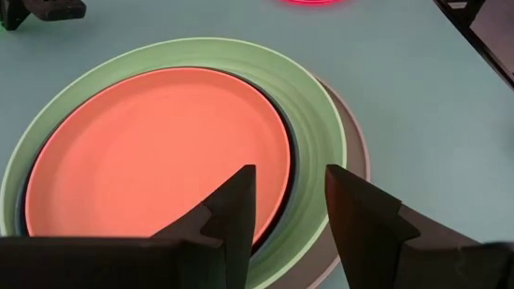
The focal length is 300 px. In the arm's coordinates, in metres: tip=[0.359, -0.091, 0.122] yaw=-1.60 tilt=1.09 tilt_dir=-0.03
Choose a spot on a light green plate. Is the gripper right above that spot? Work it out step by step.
Light green plate: at (241, 58)
Going straight down, the gripper lands at: (279, 257)
Offset right in the picture ≈ -0.030 m
Offset up in the picture ≈ 0.197 m
Picture right, in the arm's axes = (cos(yaw), sin(yaw)) = (cos(-1.60), sin(-1.60)) = (-0.029, -1.000)
Picture up, in the arm's axes = (-sin(yaw), cos(yaw)) = (1.000, -0.029)
Move = offset right × picture right + offset up × picture up = -0.030 × (-0.029, -1.000) + 0.197 × (1.000, -0.029) = (0.198, 0.024) m
Target = tip + move = (0.359, -0.091) + (0.198, 0.024) = (0.557, -0.067) m
Length of the move = √(0.198² + 0.024²) = 0.199 m
Lined up (within 0.02 m)? 0.199 ≥ 0.02, so no
